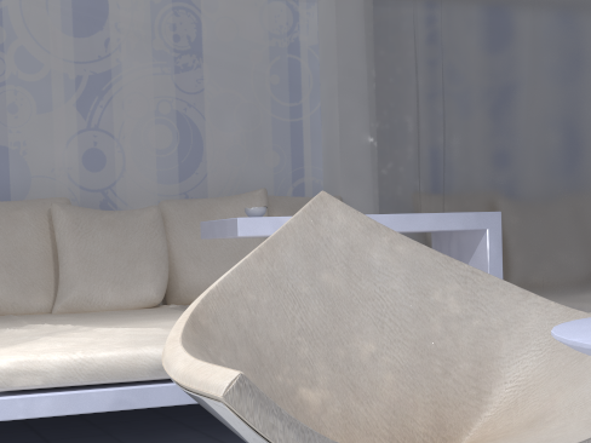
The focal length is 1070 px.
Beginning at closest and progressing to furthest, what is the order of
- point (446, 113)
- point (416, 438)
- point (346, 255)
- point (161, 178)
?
point (416, 438)
point (346, 255)
point (446, 113)
point (161, 178)

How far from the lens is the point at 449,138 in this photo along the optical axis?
14.8 ft

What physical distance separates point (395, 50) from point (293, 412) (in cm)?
321

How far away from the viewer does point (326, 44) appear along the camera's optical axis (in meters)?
5.32

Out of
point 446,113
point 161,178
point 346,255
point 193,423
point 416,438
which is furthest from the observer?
point 161,178

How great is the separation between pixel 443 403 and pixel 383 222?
185 cm

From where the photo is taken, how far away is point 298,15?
5.36m

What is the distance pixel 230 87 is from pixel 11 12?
1.07 m

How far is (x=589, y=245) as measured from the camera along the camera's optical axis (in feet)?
12.2

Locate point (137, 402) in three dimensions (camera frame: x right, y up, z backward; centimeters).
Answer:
(-40, -46, -270)

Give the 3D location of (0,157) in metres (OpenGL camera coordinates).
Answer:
(-1.31, 0.28, -4.76)

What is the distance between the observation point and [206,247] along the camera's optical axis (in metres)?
4.78

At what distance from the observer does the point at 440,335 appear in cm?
216

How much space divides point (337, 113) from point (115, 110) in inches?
41.6

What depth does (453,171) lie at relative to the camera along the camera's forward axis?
4.50 metres

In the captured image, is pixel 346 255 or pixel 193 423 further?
pixel 193 423

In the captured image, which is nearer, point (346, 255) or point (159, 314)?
point (346, 255)

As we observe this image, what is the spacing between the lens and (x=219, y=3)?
5.20 meters

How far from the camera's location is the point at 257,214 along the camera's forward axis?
13.0 ft

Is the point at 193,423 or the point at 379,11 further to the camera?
the point at 379,11

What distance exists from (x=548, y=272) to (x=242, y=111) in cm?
190

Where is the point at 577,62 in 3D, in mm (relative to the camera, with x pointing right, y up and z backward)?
(964, 543, -3755)

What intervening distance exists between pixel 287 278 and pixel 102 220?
2.60 meters
